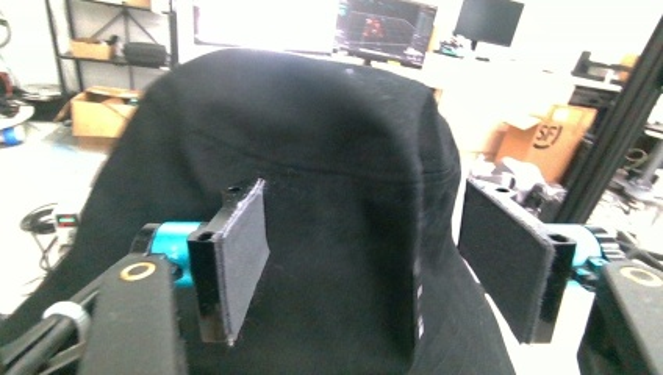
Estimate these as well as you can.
Operator: Work out how far point (19, 39) is from point (541, 200). (in feet) Digits only.
Robot: 12.2
Operator: Tell me how far into the scene point (19, 39) sits, measured from the camera. (in feet) Digits only.
Robot: 7.8
Operator: From the camera, how far is point (154, 28) in feet? Digits only.
Robot: 8.7
Operator: How far off is point (541, 200) from whoever took this picture in feet? Digits only.
Robot: 7.2
Operator: Quick one: depth of point (135, 52) in feet? Digits only.
Robot: 8.1
Operator: At what distance from the camera does point (60, 92) appear in feet? Digits only.
Robot: 8.0
Operator: Give me the depth of point (551, 111). (in feet) Digits only.
Robot: 8.6
